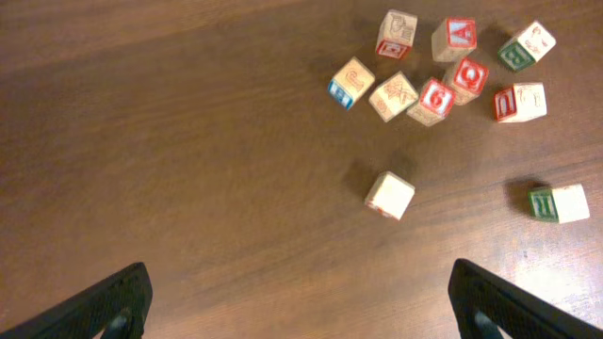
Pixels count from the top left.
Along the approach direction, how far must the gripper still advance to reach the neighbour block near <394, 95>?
23.2 centimetres
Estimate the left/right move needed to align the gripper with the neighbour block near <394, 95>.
9.0 centimetres to the right
